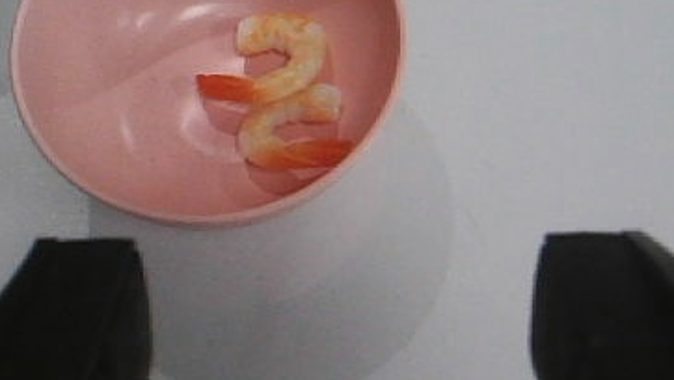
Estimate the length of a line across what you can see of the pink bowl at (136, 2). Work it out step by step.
Actual size ~ 13.3 cm
Edges: (12, 52), (403, 52)
Size in pixels = 403 - 12 = 391 px
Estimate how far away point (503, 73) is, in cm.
37.6
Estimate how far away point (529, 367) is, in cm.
32.1
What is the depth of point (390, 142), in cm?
36.3
